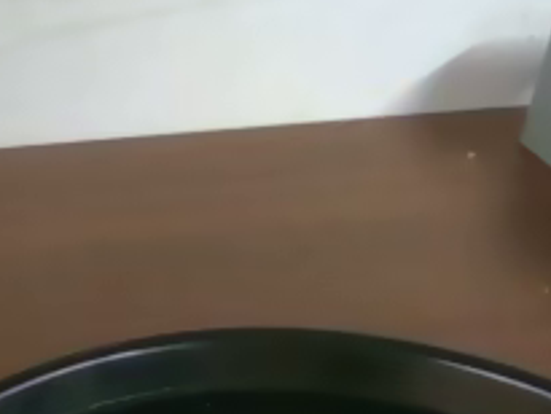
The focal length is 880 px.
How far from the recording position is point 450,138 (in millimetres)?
649

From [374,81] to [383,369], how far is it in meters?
0.329

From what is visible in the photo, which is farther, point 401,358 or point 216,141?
point 216,141

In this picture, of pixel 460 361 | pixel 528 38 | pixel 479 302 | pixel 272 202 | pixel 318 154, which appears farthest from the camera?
pixel 528 38

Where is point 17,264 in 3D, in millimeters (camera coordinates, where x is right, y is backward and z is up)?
(-140, -459, -31)

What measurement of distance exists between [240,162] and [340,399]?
0.817 ft

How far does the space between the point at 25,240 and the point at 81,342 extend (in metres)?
0.109

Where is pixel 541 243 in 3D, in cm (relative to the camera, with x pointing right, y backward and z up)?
(14.2, -51.8, -2.1)

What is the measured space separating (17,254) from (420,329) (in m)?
0.214

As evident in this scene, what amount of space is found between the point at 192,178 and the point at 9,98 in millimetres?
142

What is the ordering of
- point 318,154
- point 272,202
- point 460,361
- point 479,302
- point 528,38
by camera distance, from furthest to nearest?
point 528,38 → point 318,154 → point 272,202 → point 479,302 → point 460,361

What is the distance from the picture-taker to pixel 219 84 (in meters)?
0.634

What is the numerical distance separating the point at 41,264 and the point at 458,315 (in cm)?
21.3

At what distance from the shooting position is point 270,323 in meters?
0.427

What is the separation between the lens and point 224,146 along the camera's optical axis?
618 mm

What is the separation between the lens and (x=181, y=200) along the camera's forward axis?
0.542m

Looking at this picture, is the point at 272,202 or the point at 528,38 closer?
the point at 272,202

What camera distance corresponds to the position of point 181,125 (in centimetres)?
63.8

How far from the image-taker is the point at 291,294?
0.453 meters

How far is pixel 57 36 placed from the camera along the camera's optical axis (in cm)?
58.2

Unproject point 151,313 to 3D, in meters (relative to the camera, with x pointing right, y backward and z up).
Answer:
(-0.061, -0.428, -0.052)

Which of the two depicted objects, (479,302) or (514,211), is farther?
(514,211)

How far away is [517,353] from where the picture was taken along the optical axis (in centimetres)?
42.0
